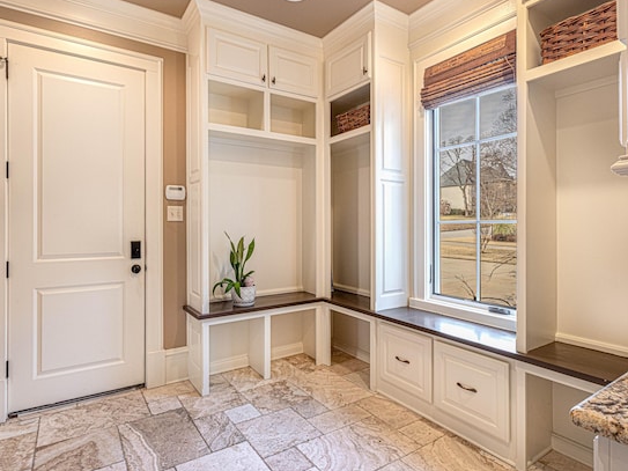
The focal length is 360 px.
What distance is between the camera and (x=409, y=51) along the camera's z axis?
2.72 meters

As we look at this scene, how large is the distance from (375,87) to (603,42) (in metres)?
1.31

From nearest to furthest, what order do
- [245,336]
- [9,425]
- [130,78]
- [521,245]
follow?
[521,245] → [9,425] → [130,78] → [245,336]

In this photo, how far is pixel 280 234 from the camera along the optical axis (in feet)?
10.7

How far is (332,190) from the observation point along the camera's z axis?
11.6ft

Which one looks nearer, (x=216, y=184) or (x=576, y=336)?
(x=576, y=336)

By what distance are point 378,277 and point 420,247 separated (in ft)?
1.27

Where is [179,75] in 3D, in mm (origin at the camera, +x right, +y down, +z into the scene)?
(-1032, -1226, 2791)

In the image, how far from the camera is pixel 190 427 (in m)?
2.12

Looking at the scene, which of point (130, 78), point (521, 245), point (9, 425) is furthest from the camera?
point (130, 78)

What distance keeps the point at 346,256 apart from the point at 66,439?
2398 mm

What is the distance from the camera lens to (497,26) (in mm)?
2161

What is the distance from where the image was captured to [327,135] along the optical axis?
3061 millimetres

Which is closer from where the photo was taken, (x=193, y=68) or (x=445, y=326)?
(x=445, y=326)

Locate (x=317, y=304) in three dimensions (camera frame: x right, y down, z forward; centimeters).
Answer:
(3, 58, 302)

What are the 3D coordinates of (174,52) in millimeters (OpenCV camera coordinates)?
(-1066, -1391, 2767)

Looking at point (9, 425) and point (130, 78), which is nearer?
point (9, 425)

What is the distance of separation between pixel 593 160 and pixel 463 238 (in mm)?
861

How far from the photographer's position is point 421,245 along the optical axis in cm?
265

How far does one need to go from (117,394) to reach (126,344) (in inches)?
13.4

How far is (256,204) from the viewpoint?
124 inches

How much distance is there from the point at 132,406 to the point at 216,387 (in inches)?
22.2

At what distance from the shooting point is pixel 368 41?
2595 millimetres
